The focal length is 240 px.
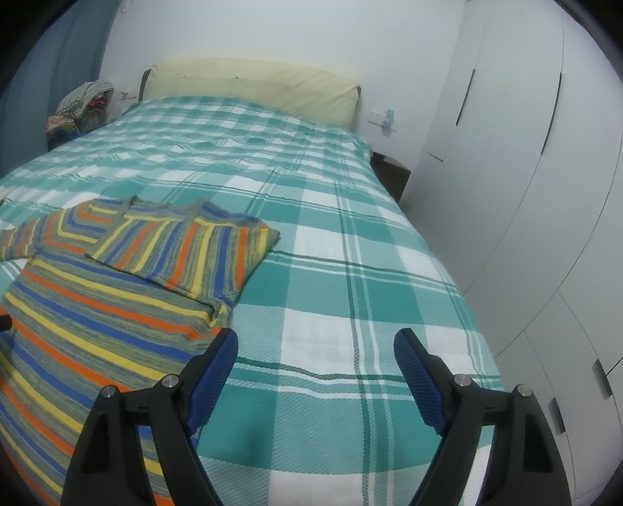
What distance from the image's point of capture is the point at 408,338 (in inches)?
3.60

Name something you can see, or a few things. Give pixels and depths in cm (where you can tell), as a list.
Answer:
- sweater (97,323)
- folded sleeve (187,249): 28.2 cm
- dark nightstand (393,171): 138.4 cm
- pale yellow pillow (253,86): 114.9 cm

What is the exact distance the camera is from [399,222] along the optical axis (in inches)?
19.30

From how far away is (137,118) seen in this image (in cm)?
96.9

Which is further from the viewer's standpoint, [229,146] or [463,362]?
[229,146]

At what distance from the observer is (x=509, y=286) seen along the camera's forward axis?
0.750m

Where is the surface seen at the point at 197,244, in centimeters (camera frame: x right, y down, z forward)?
(-15.8, -3.3, 29.5)

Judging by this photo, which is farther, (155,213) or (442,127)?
(442,127)

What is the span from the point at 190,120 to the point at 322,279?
1312 millimetres

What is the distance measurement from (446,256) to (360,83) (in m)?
1.298

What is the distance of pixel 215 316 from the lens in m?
0.223

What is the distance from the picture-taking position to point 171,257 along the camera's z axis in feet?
0.868

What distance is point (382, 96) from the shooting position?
52.83 inches

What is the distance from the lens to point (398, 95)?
1.324 meters

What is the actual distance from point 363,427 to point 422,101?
1955 mm

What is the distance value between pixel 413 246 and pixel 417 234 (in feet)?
0.278

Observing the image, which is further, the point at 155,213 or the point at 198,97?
the point at 198,97

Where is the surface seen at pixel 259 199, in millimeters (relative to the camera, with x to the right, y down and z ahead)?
(-105, -129, 430)
